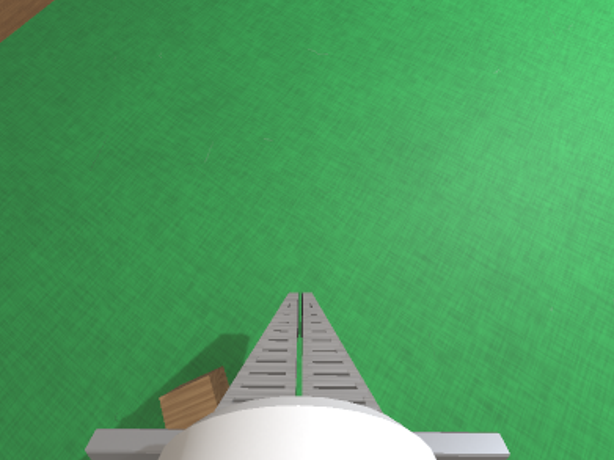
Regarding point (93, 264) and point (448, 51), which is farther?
point (448, 51)

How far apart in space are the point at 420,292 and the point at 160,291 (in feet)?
0.511

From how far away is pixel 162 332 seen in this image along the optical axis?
172 mm

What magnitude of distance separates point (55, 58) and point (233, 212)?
0.678 ft

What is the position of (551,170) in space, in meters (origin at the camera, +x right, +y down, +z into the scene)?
(0.166, -0.041, 0.196)

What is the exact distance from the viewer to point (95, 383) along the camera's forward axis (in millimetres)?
166

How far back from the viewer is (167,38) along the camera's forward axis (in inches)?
9.04

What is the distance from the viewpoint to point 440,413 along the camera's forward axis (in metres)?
0.161

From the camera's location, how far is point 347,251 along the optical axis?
0.183m

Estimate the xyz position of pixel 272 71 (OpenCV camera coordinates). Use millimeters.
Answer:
(-27, -126, 220)

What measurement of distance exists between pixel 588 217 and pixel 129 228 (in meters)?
0.295

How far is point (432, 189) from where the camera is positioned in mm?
193

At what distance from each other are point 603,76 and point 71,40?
427mm

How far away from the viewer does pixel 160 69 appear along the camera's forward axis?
0.726ft

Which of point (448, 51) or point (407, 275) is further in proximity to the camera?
point (448, 51)

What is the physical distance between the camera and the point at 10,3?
1.353m
